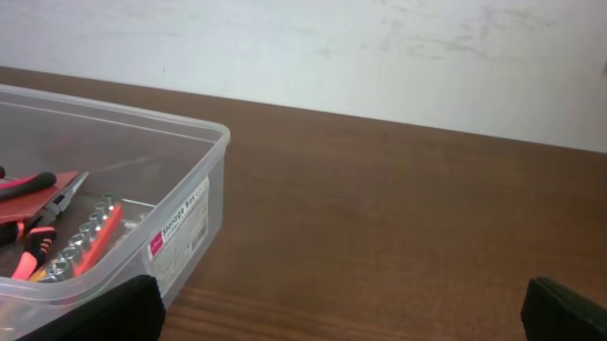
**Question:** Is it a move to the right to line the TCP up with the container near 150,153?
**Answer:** no

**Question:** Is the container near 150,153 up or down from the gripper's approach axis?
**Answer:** down

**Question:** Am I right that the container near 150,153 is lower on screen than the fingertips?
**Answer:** no

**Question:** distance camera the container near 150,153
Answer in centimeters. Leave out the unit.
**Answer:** 34.3

